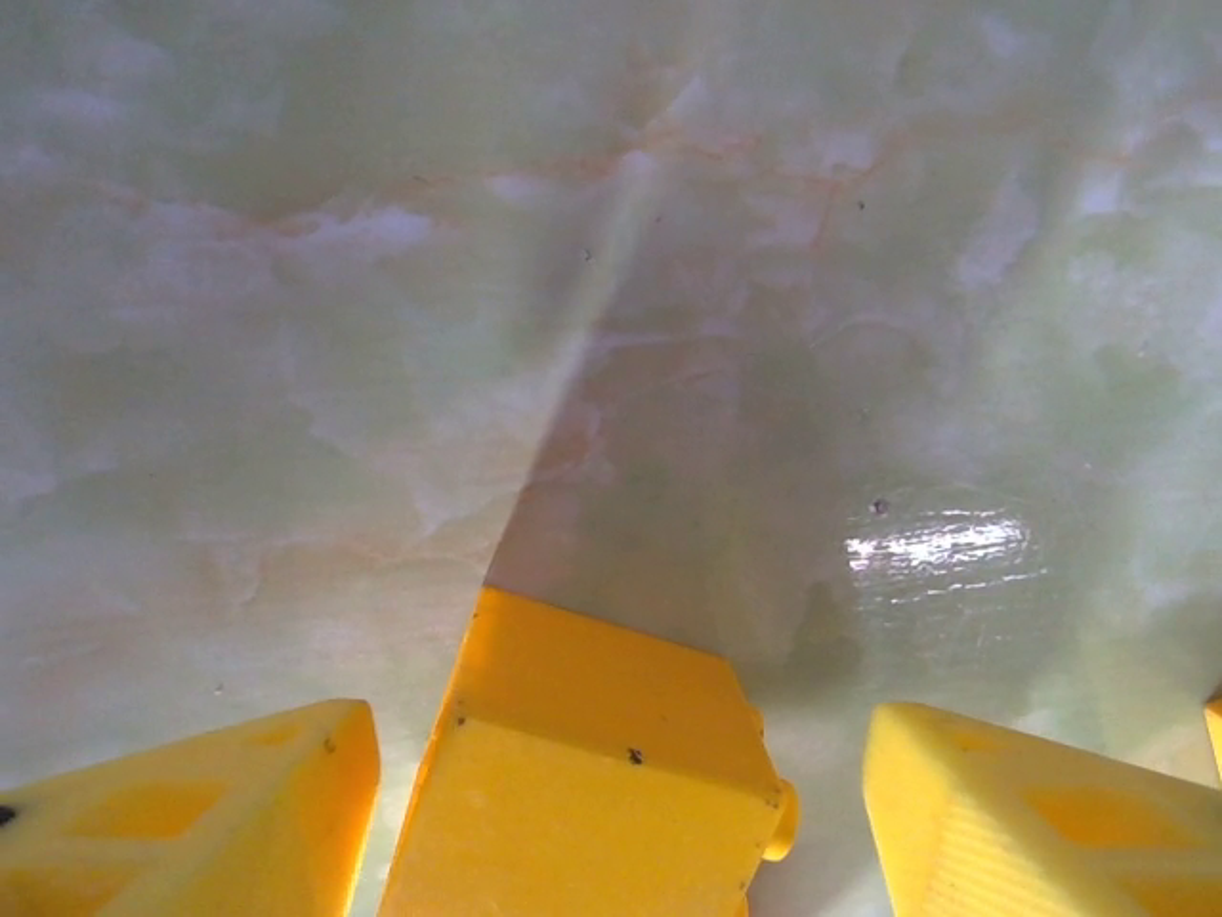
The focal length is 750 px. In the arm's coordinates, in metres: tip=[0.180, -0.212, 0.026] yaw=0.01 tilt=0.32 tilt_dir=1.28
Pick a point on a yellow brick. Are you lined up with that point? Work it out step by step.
Yellow brick: pixel (592, 765)
Going straight down, the gripper lands at: (619, 692)
Error right in the image ~ -0.004 m
Error up in the image ~ 0.001 m
Image right, in the arm's axes = (cos(yaw), sin(yaw)) = (cos(0.01), sin(0.01)) = (1.000, 0.010)
Image up, in the arm's axes = (-sin(yaw), cos(yaw)) = (-0.010, 1.000)
Move = error right * image right + error up * image up = -0.004 * (1.000, 0.010) + 0.001 * (-0.010, 1.000) = (-0.004, 0.001) m
Target = tip + move = (0.180, -0.212) + (-0.004, 0.001) = (0.176, -0.211) m
Length of the move = sqrt((-0.004)**2 + 0.001**2) = 0.004 m
Lined up (within 0.02 m)? 0.004 < 0.02, so yes
